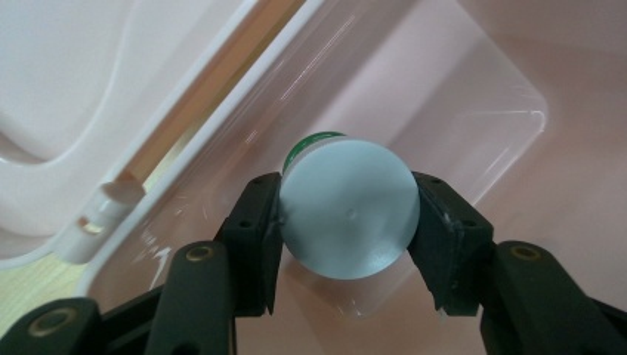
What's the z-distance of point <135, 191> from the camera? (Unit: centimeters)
About 8.0 centimetres.
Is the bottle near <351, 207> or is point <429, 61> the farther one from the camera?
Point <429, 61>.
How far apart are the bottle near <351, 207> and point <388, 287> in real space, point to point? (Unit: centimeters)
About 16.5 centimetres.
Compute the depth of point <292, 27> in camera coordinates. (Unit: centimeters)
About 7.5 centimetres.
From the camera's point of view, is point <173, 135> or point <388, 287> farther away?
Point <388, 287>.
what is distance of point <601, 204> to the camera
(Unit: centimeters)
About 15.5 centimetres.
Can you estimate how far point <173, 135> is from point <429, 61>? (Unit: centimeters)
About 17.8 centimetres.
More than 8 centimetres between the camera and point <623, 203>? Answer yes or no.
Yes.
